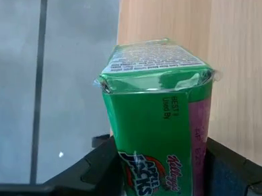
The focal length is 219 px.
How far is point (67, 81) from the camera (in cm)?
161.1
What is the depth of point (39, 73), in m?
1.734
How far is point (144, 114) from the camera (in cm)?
7.1
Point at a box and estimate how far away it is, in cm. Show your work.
Pixel: (156, 132)
Edges: (112, 130), (207, 130)
Size in the image = 207 - 112 = 95 px
Actual size ≈ 3.4 cm
Depth = focal length * actual size / size in the image = 219 * 3.4 / 95 = 7.8 cm
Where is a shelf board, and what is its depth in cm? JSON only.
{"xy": [247, 61], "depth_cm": 20.3}
